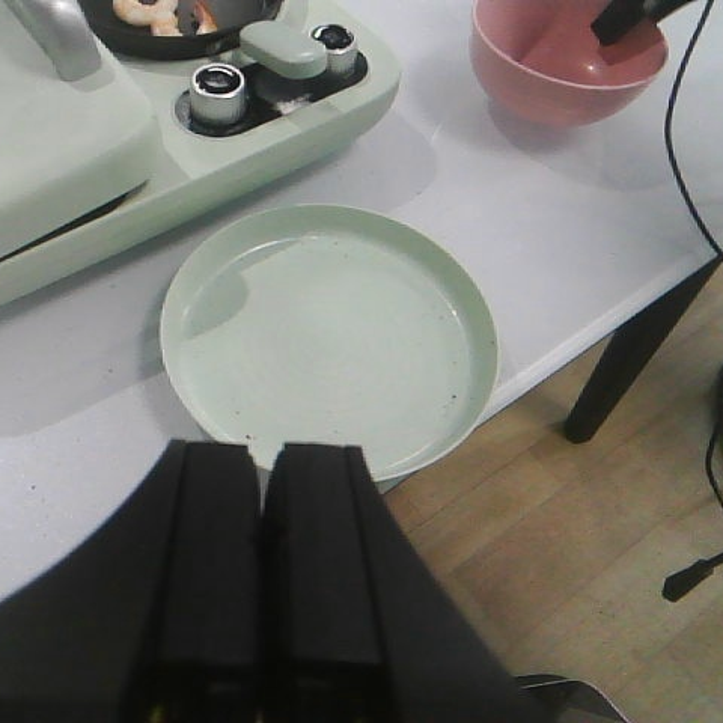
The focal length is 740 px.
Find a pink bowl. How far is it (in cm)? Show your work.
Location: (555, 64)
Edges: (472, 63), (663, 63)
Size in the image = 663 - 472 = 191 px
True size ~ 13.1 cm
Distance = focal length * true size / size in the image = 740 * 13.1 / 191 = 50.8 cm
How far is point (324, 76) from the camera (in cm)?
46.2
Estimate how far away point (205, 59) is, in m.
0.470
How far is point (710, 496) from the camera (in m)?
1.257
